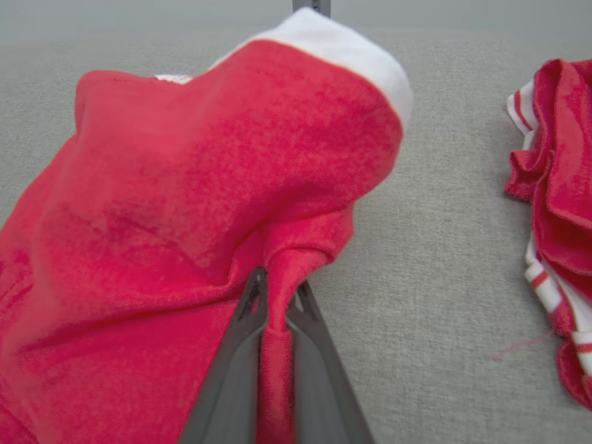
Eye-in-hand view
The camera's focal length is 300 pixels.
Identify whichever of the spot at pixel (x=198, y=61) and the spot at pixel (x=372, y=285) lies farther from the camera.
Answer:
The spot at pixel (x=198, y=61) is further away.
Identify whichever of the spot at pixel (x=401, y=411) and the spot at pixel (x=355, y=315) lies farther from the camera.
Answer:
The spot at pixel (x=355, y=315) is further away.
Identify whichever of the spot at pixel (x=62, y=28) and the spot at pixel (x=513, y=377) lies farther from the camera.
Answer:
The spot at pixel (x=62, y=28) is further away.
What distance separates the spot at pixel (x=392, y=362) from the camera (inches)?
Answer:
Roughly 5.0 inches.
